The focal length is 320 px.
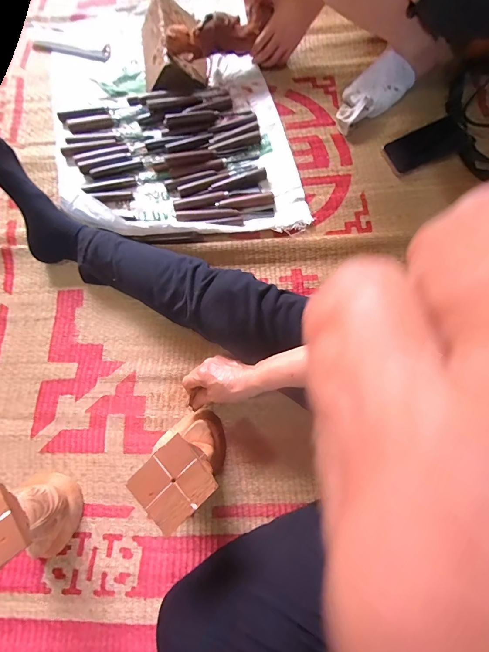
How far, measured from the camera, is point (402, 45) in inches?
23.96

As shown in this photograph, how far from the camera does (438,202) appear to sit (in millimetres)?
627

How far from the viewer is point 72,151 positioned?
647 mm

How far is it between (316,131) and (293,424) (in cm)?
58.6

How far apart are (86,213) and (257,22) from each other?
1.659ft

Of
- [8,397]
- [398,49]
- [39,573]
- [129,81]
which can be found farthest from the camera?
[129,81]

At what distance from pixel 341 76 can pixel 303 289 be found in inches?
19.51

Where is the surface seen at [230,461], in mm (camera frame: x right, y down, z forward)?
(-22, 221, 523)

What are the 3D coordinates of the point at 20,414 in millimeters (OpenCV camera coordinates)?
(-383, 151, 548)

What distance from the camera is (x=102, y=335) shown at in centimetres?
58.2

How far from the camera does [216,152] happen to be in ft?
2.13

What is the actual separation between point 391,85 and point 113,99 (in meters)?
0.58

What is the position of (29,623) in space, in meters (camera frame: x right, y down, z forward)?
(-0.314, 0.434, 0.469)

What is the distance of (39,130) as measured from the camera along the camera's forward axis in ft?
2.25

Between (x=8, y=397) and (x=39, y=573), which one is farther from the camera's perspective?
(x=8, y=397)

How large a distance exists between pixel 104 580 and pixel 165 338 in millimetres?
375

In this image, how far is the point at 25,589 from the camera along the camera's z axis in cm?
47.0

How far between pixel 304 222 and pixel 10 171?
1.671 ft

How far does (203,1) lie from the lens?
745 millimetres

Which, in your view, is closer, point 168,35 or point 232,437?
point 232,437

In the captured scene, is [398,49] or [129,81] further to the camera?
[129,81]

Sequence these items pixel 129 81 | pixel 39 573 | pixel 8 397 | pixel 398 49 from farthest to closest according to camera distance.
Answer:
pixel 129 81 > pixel 398 49 > pixel 8 397 > pixel 39 573

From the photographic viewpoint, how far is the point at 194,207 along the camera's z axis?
0.62m
